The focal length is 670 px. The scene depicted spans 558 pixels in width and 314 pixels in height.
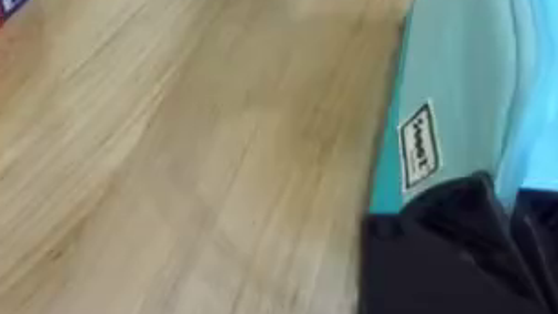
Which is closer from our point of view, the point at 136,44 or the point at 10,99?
the point at 10,99

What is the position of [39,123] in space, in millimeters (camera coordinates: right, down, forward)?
(-101, -15, 297)

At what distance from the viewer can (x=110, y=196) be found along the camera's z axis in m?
0.28

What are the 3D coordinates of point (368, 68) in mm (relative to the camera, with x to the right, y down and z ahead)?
(46, -45, 335)

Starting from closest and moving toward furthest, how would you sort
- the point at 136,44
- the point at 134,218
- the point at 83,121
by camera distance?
the point at 134,218 < the point at 83,121 < the point at 136,44

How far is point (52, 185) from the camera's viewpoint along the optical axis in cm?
27.8

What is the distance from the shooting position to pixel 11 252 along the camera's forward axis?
10.14 inches

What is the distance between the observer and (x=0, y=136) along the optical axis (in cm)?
29.1

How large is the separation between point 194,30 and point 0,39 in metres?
0.09

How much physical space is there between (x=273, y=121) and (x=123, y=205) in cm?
7.7

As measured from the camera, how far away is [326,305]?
0.25m

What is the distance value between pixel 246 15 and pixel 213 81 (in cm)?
5.2

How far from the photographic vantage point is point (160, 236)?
0.27 meters

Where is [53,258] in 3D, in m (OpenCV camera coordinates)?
(-0.082, 0.037, 0.257)

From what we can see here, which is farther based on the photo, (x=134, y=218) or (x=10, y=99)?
(x=10, y=99)

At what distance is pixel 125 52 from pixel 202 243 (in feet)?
0.38

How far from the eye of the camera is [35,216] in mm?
268

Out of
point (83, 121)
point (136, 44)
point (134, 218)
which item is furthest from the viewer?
point (136, 44)

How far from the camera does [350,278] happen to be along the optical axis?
0.847ft

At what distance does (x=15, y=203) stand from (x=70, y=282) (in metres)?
0.04

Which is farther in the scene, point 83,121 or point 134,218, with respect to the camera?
point 83,121

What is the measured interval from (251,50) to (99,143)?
90mm

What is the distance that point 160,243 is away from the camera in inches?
10.37
